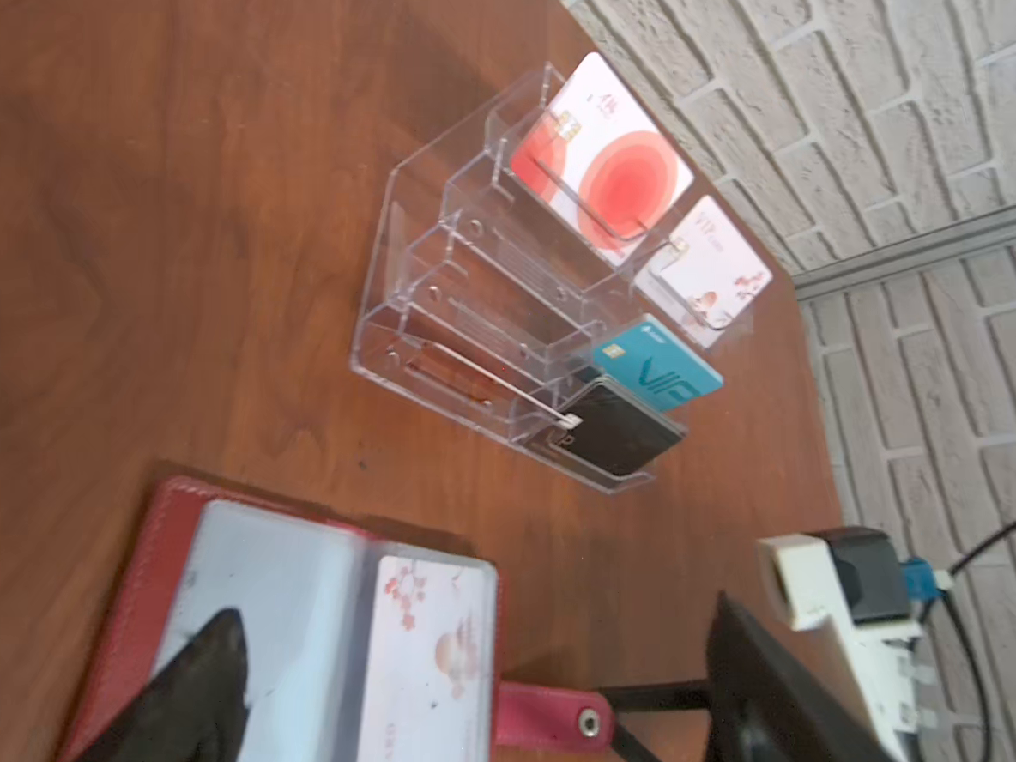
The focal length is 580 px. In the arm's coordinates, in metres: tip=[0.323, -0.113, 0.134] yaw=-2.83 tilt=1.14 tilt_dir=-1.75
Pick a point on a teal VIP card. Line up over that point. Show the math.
Teal VIP card: at (646, 357)
Where the gripper would land: (175, 627)
Offset right in the image ≈ 0.190 m
Offset up in the image ≈ 0.114 m
Image right, in the arm's axes = (cos(yaw), sin(yaw)) = (cos(-2.83), sin(-2.83)) = (-0.952, -0.307)
Image up, in the arm's axes = (-sin(yaw), cos(yaw)) = (0.307, -0.952)
Move = offset right × image right + offset up × image up = 0.190 × (-0.952, -0.307) + 0.114 × (0.307, -0.952) = (-0.146, -0.167) m
New position = tip + move = (0.323, -0.113) + (-0.146, -0.167) = (0.177, -0.280) m
Distance to move = √((-0.146)² + (-0.167)²) = 0.222 m
Lined up already (within 0.02 m)? 0.222 ≥ 0.02, so no
